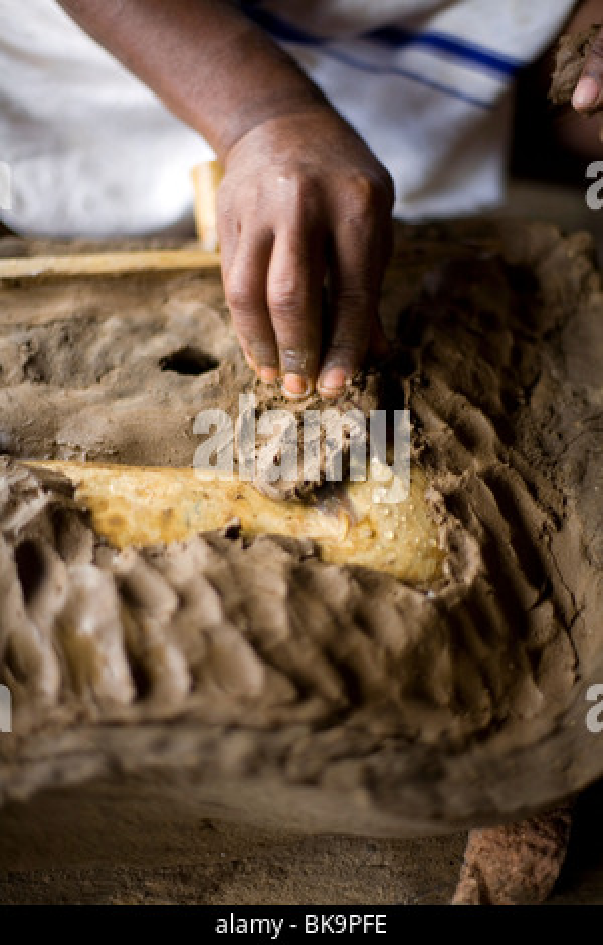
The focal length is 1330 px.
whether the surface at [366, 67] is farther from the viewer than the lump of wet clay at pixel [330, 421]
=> Yes
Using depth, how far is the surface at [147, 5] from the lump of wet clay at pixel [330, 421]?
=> About 276 mm.
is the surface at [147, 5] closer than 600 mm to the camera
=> No
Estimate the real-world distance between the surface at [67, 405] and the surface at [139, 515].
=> Somewhere around 129 mm.
